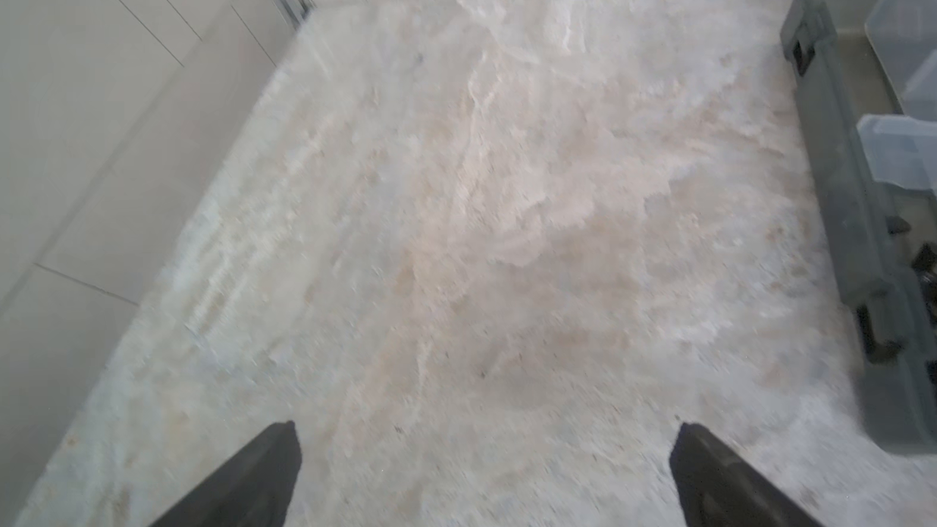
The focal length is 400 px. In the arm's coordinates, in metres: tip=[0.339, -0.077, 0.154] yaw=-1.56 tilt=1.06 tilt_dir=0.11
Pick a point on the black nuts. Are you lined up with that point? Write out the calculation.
Black nuts: at (928, 267)
Going straight down, the gripper lands at: (531, 473)
Error right in the picture ≈ 0.227 m
Error up in the picture ≈ 0.086 m
Picture right, in the arm's axes = (cos(yaw), sin(yaw)) = (cos(-1.56), sin(-1.56)) = (0.011, -1.000)
Picture up, in the arm's axes = (-sin(yaw), cos(yaw)) = (1.000, 0.011)
Move = error right × picture right + error up × picture up = 0.227 × (0.011, -1.000) + 0.086 × (1.000, 0.011) = (0.088, -0.226) m
Goal = tip + move = (0.339, -0.077) + (0.088, -0.226) = (0.427, -0.303) m
Length of the move = √(0.088² + (-0.226)²) = 0.243 m
Lined up (within 0.02 m)? 0.243 ≥ 0.02, so no
